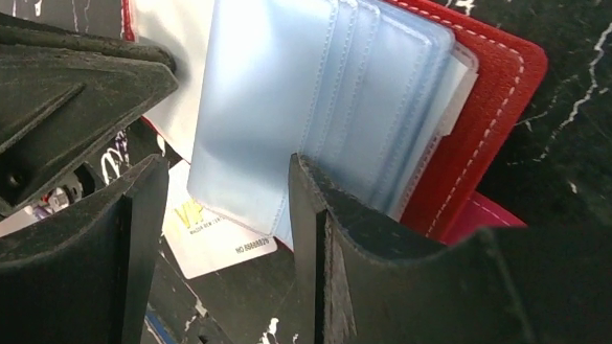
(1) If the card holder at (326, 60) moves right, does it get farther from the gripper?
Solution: Yes.
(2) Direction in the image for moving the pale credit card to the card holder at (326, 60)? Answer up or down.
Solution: up
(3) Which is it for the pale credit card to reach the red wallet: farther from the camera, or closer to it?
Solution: closer
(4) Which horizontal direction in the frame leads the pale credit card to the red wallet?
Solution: right
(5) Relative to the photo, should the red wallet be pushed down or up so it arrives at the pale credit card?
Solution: down
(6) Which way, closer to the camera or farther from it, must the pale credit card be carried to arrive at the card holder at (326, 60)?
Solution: closer
